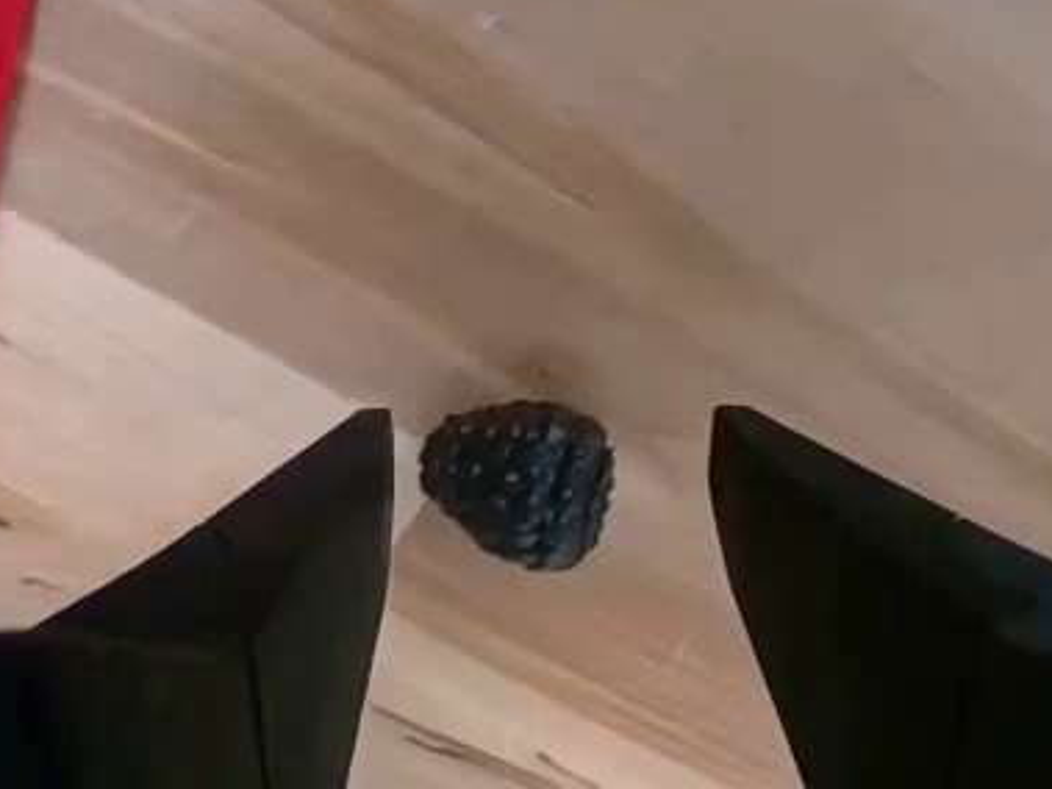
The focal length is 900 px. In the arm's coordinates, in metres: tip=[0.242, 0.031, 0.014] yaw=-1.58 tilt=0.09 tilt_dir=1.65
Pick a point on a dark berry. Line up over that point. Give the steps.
Dark berry: at (517, 479)
Where the gripper would land: (566, 361)
Gap right in the image ≈ -0.007 m
Gap up in the image ≈ -0.011 m
Image right, in the arm's axes = (cos(yaw), sin(yaw)) = (cos(-1.58), sin(-1.58)) = (-0.009, -1.000)
Image up, in the arm's axes = (-sin(yaw), cos(yaw)) = (1.000, -0.009)
Move = gap right · image right + gap up · image up = -0.007 · (-0.009, -1.000) + (-0.011) · (1.000, -0.009) = (-0.011, 0.007) m
Target = tip + move = (0.242, 0.031) + (-0.011, 0.007) = (0.231, 0.038) m
Length of the move = √((-0.011)² + 0.007²) = 0.013 m
Lined up before the move (within 0.02 m)? 0.013 < 0.02, so yes
